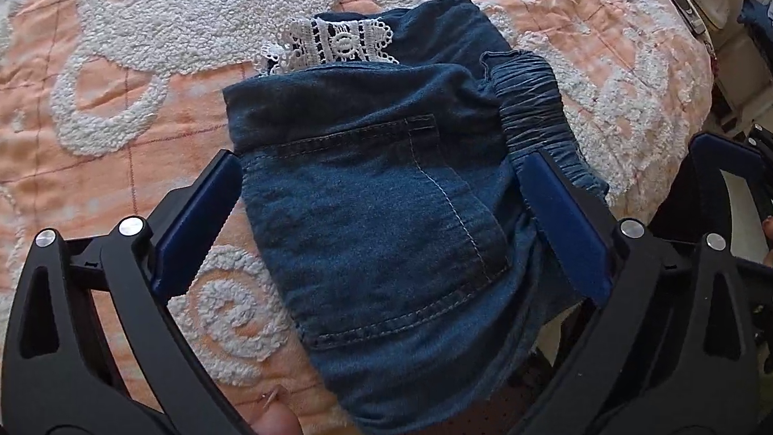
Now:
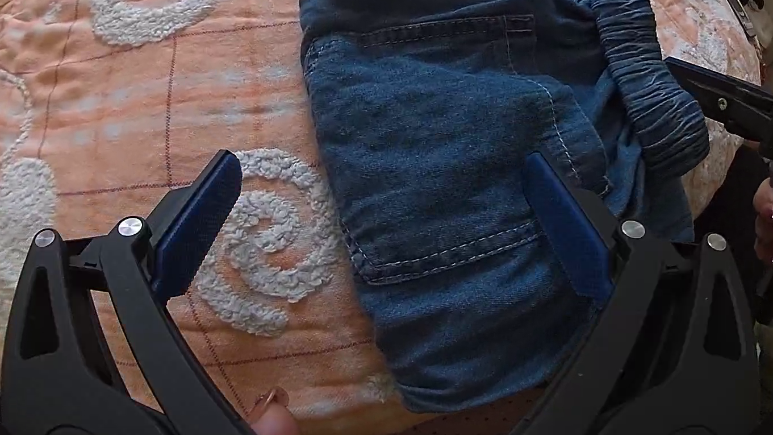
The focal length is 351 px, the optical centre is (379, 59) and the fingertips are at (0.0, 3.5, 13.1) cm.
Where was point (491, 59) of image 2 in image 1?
[396, 159]
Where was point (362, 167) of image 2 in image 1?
[289, 268]
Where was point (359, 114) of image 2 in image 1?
[282, 225]
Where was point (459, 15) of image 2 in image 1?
[363, 123]
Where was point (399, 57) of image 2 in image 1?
[314, 166]
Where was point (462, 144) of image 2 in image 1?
[363, 247]
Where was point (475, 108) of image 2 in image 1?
[373, 215]
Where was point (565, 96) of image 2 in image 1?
[462, 192]
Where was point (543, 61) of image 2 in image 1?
[448, 150]
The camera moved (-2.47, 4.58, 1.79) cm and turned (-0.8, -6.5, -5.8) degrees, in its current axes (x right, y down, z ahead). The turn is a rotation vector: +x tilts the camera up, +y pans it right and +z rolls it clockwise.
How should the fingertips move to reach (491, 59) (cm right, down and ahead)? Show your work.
Match in image 1: (396, 159)
Lens distortion: small
With the camera's turn undone = (396, 159) rotated by (0.8, 6.5, 5.8) degrees = (426, 158)
Disparity in y = 158 - 59 = 99 px
Pixels from centre = 158 - 59 = 99 px
Depth = (focal length * move down - pixels from centre * move ahead) / disparity = (351 * 4.58 - 99 * 1.79) / 99 = (1607.58 - 177.21) / 99 = 1430.37 / 99 = 14.4 cm
Right of the camera ~ 4.8 cm
Down from the camera ~ 0.0 cm
Offset = (right, down, depth) - fingertips = (4.8, 0.0, 14.4) - (0.0, 3.5, 13.1) = (4.8, -3.5, 1.3) cm
Between the fingers? no
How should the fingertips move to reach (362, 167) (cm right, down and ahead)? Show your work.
Match in image 1: (289, 268)
Lens distortion: too large to triangulate
Estimated depth ~ 11.3 cm
Right of the camera = (x - centre x) * depth / focal length = (362 - 379) * 11.3 / 351 = -0.5 cm
Down from the camera = (y - centre y) * depth / focal length = (167 - 59) * 11.3 / 351 = 3.5 cm
Offset = (right, down, depth) - fingertips = (-0.5, 3.5, 11.3) - (0.0, 3.5, 13.1) = (-0.5, 0.0, -1.8) cm
Between the fingers? yes
